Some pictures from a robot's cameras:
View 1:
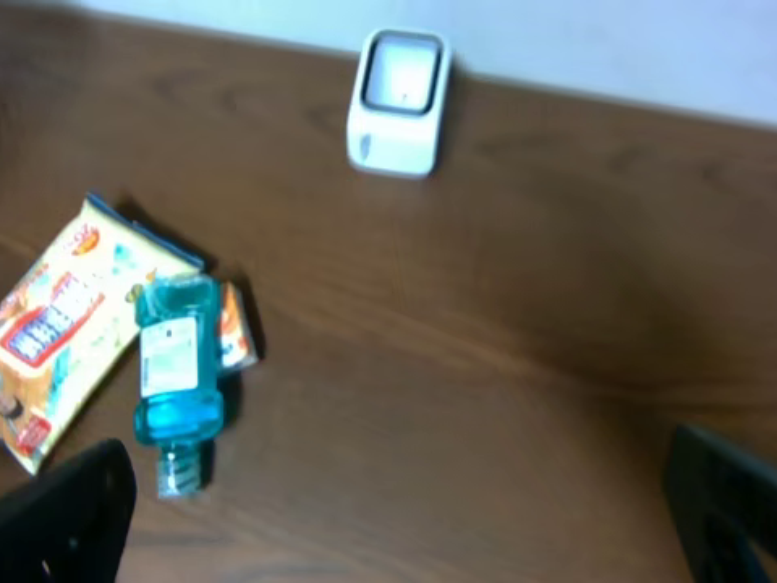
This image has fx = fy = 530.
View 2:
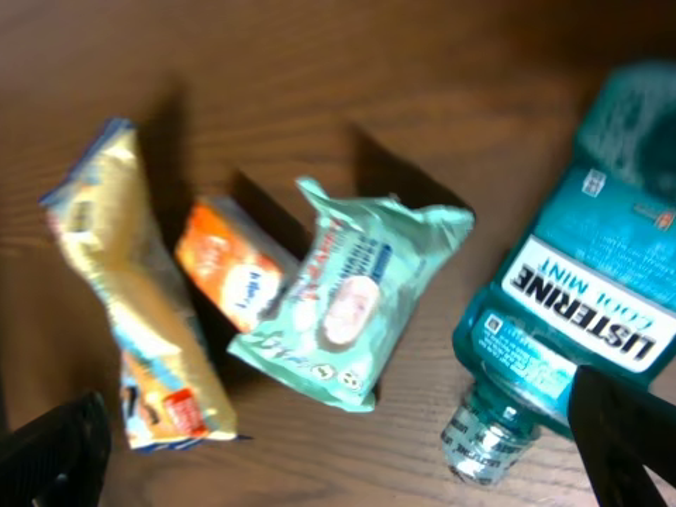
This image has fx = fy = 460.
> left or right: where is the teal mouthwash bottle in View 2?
right
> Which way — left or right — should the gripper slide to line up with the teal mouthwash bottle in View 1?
left
